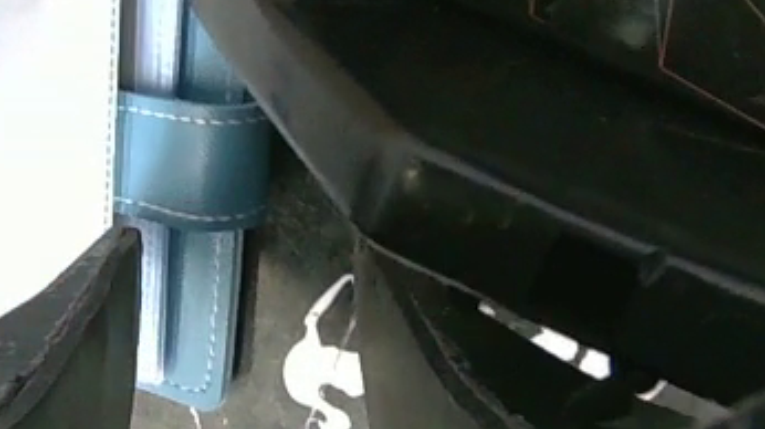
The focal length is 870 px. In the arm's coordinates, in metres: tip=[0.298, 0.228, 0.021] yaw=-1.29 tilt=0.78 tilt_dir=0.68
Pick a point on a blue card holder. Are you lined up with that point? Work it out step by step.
Blue card holder: pixel (191, 149)
Spot straight below the gripper: (272, 238)
Offset right in the image ≈ -0.007 m
Offset up in the image ≈ 0.020 m
Image right, in the arm's axes = (cos(yaw), sin(yaw)) = (cos(-1.29), sin(-1.29)) = (0.277, -0.961)
Image up, in the arm's axes = (-sin(yaw), cos(yaw)) = (0.961, 0.277)
Move = offset right * image right + offset up * image up = -0.007 * (0.277, -0.961) + 0.020 * (0.961, 0.277) = (0.017, 0.012) m
Goal = tip + move = (0.298, 0.228) + (0.017, 0.012) = (0.315, 0.240) m
Distance to move = sqrt(0.017^2 + 0.012^2) = 0.021 m
Lined up (within 0.02 m)? 0.021 >= 0.02, so no
